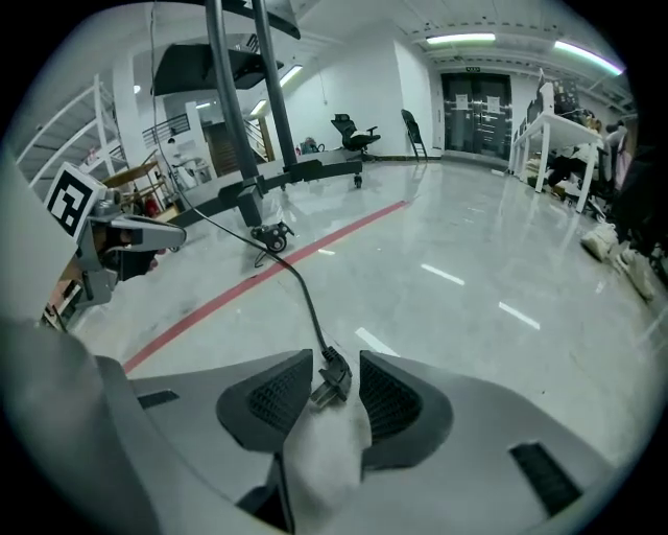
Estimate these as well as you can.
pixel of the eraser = No eraser in view.
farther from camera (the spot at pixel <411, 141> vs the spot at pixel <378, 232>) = spot at pixel <411, 141>
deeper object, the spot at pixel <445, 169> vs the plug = spot at pixel <445, 169>
